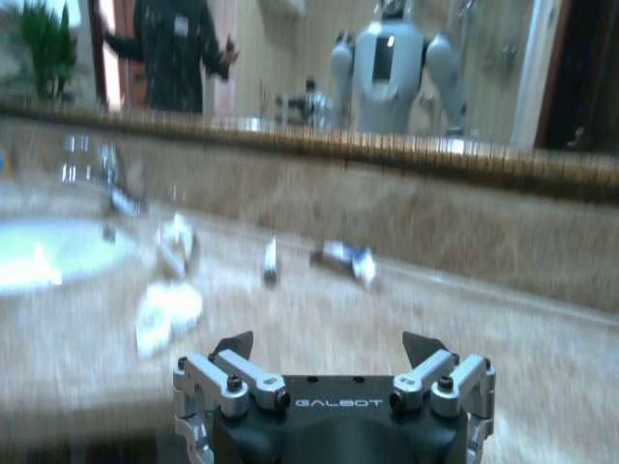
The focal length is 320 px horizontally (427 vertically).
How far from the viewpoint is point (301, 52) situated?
2.690 meters

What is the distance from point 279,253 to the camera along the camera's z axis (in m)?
0.620

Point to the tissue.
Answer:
[166, 310]

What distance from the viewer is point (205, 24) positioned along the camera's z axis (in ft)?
5.549
